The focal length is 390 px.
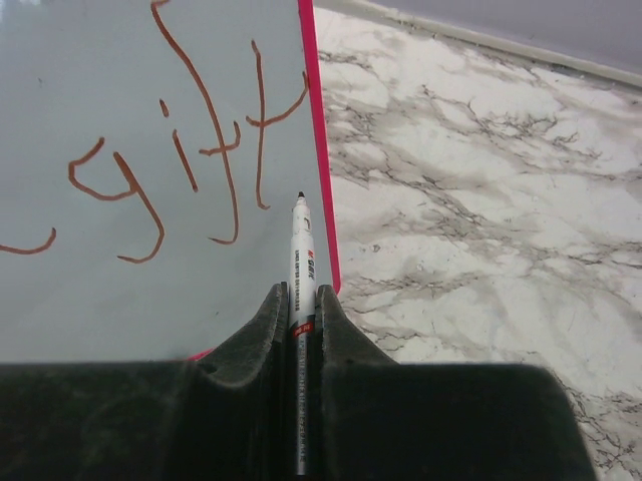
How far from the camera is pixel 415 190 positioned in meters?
0.376

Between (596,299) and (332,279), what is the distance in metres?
0.241

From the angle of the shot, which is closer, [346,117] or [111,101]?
[111,101]

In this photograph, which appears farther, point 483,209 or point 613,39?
point 613,39

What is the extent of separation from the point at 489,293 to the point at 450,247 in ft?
0.168

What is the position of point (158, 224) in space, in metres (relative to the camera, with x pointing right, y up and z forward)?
(-0.082, 0.009, 0.194)

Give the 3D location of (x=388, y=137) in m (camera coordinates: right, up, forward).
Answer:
(0.066, 0.108, 0.401)

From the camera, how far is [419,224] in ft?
1.186

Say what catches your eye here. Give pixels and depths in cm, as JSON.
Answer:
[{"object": "marker", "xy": [301, 251], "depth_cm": 15.7}]

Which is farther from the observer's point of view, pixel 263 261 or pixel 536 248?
pixel 536 248

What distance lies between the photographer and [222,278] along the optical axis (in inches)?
9.32

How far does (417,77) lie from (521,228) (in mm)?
203

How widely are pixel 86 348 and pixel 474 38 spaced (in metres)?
0.506

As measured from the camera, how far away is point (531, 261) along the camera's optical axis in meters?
0.352

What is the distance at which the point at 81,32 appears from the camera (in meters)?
0.130

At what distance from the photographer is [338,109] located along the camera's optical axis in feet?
1.354

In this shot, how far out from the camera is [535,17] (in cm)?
45.3

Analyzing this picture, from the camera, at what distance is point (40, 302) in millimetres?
198
